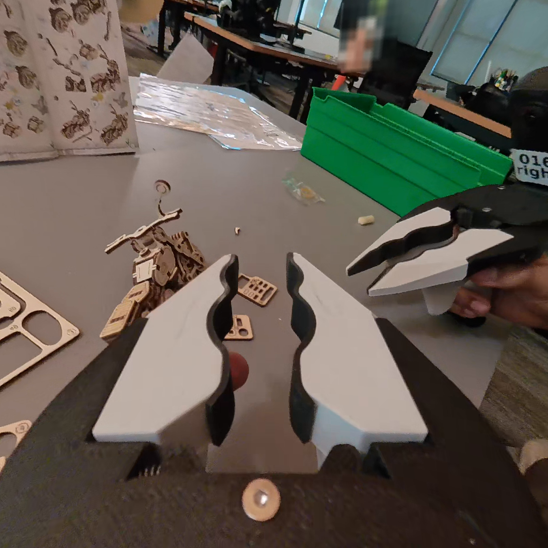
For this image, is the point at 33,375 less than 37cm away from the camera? yes
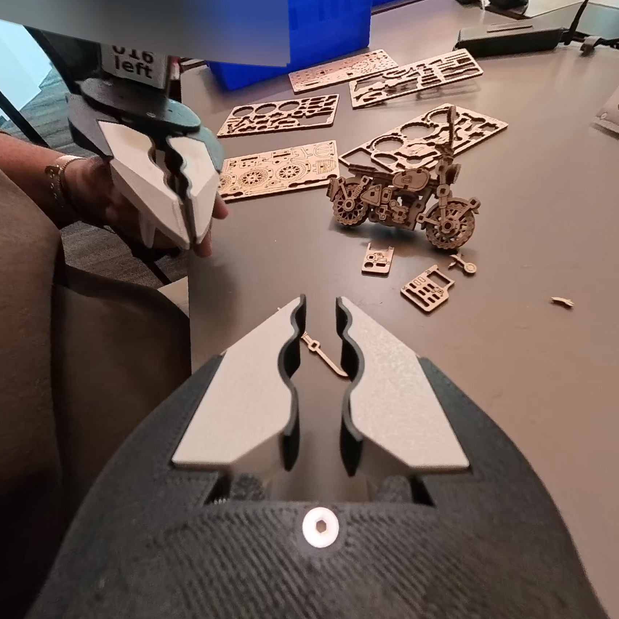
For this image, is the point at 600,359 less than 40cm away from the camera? yes
